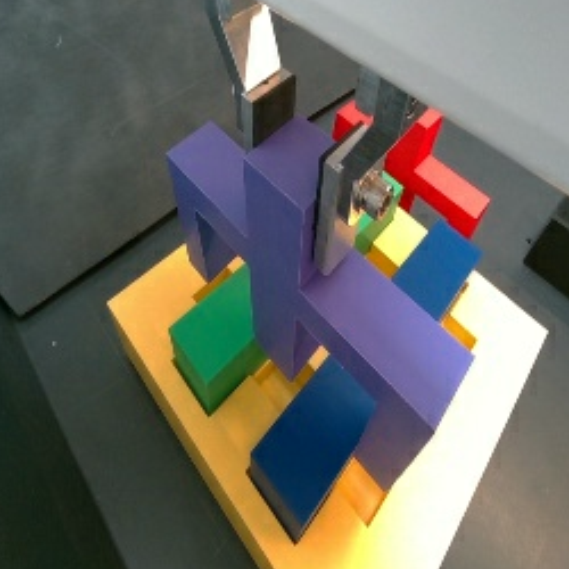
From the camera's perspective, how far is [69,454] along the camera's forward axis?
241 mm

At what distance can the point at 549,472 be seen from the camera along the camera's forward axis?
0.27 m

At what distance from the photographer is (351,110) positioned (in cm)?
36.7

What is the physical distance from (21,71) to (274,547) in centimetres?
32.8

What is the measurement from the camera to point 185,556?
223 millimetres

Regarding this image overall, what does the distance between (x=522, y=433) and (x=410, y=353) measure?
0.22 meters

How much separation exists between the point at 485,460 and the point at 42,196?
1.184 feet

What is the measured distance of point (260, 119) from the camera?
132mm

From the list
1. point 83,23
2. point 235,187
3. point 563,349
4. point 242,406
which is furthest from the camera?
point 563,349

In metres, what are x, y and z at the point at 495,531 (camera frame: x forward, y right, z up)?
(0.248, 0.146, -0.129)

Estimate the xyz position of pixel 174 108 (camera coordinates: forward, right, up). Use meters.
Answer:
(0.356, -0.111, 0.133)

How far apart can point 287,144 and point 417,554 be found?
0.17 metres

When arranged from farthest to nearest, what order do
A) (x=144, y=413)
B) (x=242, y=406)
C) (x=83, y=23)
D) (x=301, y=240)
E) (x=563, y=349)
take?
1. (x=563, y=349)
2. (x=83, y=23)
3. (x=144, y=413)
4. (x=242, y=406)
5. (x=301, y=240)

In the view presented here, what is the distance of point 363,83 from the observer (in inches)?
3.98

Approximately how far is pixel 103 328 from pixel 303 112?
0.992 feet

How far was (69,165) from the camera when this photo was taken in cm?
30.3

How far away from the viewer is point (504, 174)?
0.45m

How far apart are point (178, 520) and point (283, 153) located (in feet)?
0.64

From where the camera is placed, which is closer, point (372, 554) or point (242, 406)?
point (372, 554)

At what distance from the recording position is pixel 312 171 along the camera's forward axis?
0.423 ft

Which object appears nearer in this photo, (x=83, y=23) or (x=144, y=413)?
(x=144, y=413)

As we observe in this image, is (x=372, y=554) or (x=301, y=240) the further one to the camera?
(x=372, y=554)

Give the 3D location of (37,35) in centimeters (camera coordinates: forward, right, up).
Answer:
(28.8, -20.4, 15.5)
